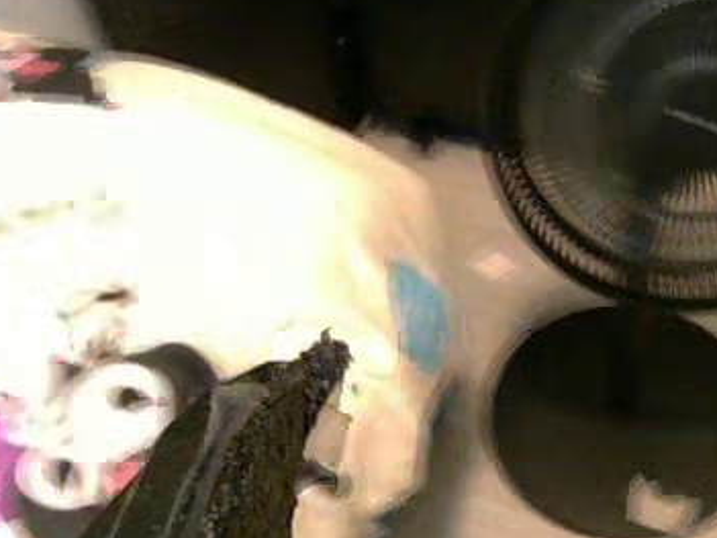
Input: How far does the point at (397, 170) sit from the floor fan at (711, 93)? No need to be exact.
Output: Around 277 mm
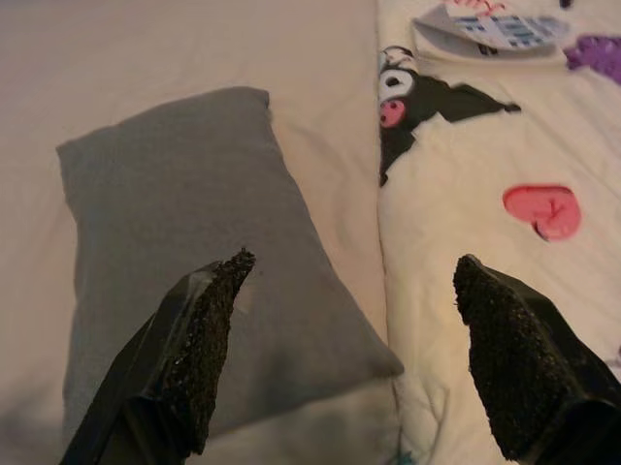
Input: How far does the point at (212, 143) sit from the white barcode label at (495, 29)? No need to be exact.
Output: Around 432 mm
